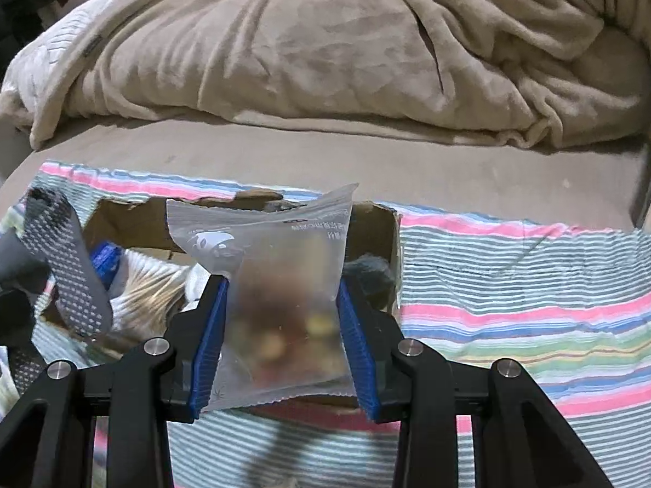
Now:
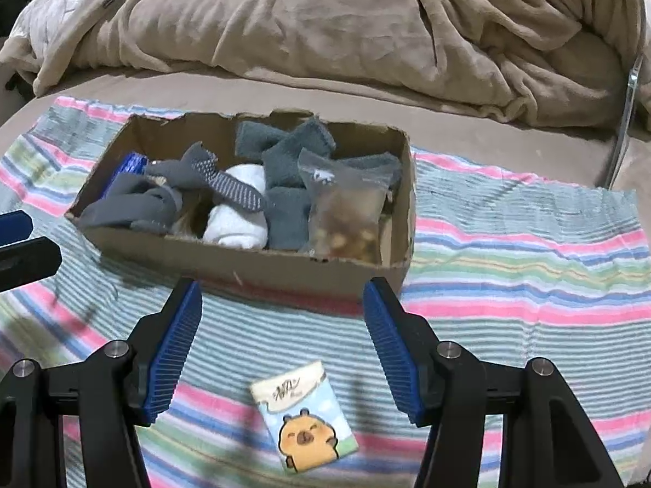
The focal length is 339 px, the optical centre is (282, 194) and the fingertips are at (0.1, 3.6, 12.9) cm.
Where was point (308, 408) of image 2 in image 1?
out of view
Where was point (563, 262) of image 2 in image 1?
[588, 339]
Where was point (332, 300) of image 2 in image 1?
[313, 412]
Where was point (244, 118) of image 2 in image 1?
[208, 202]
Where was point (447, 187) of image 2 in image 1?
[457, 258]
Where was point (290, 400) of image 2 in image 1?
out of view
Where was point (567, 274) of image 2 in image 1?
[592, 354]
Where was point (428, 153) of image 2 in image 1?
[435, 213]
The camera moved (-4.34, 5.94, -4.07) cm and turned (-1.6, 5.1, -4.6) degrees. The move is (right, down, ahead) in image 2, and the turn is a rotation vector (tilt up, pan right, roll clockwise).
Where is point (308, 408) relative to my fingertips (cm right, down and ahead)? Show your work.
Match in image 1: out of view, so can't triangulate
Estimated depth ≈ 16.6 cm
Right of the camera ≈ 1.5 cm
Down from the camera ≈ 12.2 cm
Offset = (right, down, depth) − fingertips = (1.5, 12.2, 16.6) − (0.1, 3.6, 12.9) = (1.4, 8.6, 3.7) cm
Between the fingers? no
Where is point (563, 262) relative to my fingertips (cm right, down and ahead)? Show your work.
Match in image 1: (588, 339)
Lens distortion: too large to triangulate
Estimated depth ≈ 21.6 cm
Right of the camera ≈ 24.5 cm
Down from the camera ≈ 5.9 cm
Offset = (right, down, depth) − fingertips = (24.5, 5.9, 21.6) − (0.1, 3.6, 12.9) = (24.4, 2.3, 8.7) cm
Between the fingers? no
